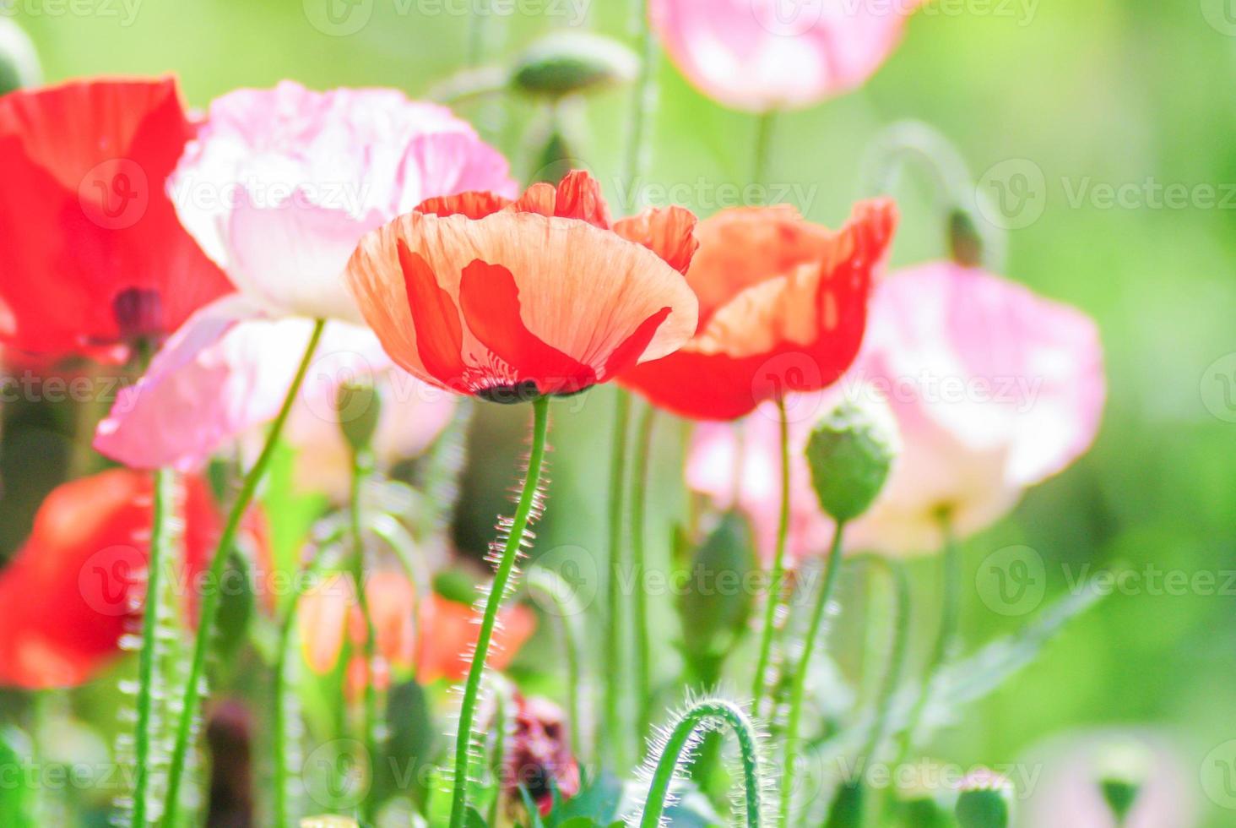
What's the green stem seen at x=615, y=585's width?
0.1 inches.
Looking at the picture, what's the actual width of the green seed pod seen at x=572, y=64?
0.6 inches.
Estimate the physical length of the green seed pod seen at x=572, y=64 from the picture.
1.2 inches.
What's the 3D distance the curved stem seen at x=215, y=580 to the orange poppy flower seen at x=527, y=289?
3.6 inches.
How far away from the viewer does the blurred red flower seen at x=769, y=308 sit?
16.9 inches.
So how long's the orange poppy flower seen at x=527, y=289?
2.3 inches.
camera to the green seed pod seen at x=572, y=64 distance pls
20.4 inches.
